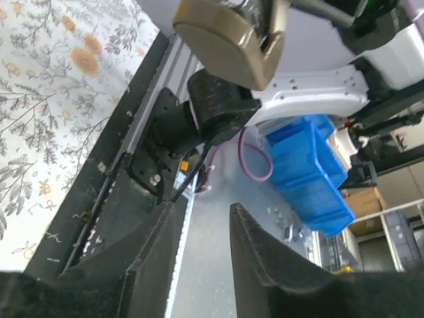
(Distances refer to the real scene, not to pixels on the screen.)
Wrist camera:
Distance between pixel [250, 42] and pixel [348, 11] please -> About 9.0 centimetres, straight-line.
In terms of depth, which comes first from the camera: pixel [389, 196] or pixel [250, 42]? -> Looks like pixel [250, 42].
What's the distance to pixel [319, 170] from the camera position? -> Roughly 72.3 centimetres from the viewpoint.
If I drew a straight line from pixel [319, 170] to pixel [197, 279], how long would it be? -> Somewhere around 39.3 centimetres.
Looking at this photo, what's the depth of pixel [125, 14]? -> Its depth is about 56.5 centimetres.
